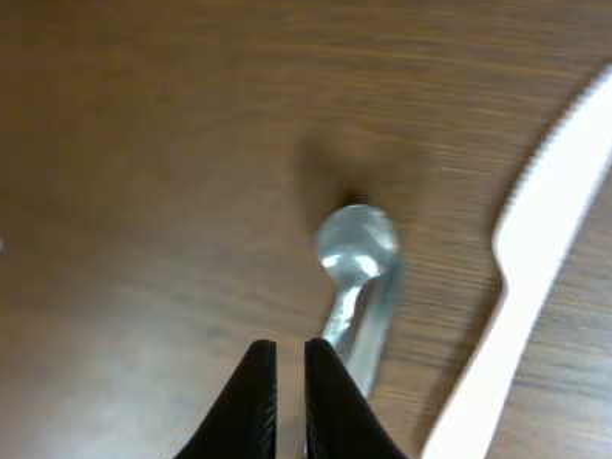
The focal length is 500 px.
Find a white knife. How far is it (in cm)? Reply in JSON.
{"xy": [549, 201], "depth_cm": 17.0}
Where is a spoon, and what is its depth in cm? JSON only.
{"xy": [357, 246], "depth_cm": 18.6}
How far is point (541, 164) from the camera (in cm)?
16.7
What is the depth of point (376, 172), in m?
0.180
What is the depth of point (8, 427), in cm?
25.2
